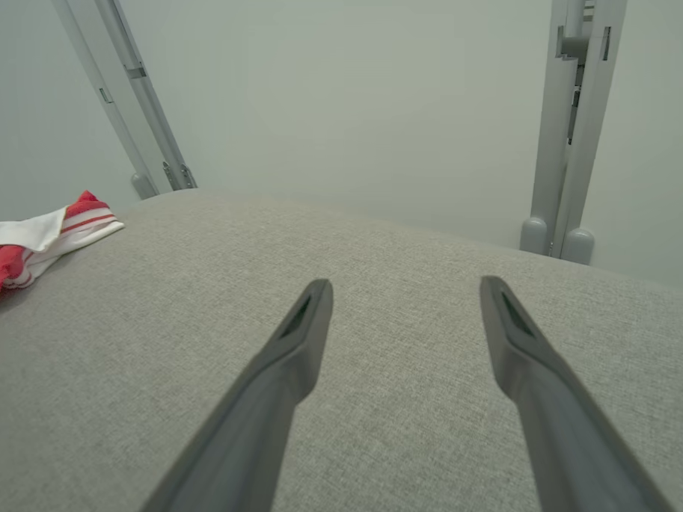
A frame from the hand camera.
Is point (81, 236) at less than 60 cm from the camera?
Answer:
yes
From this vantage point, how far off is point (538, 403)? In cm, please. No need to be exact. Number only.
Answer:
7
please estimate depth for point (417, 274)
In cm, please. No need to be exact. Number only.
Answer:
28
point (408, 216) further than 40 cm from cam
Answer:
yes
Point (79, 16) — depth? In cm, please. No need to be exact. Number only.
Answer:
90
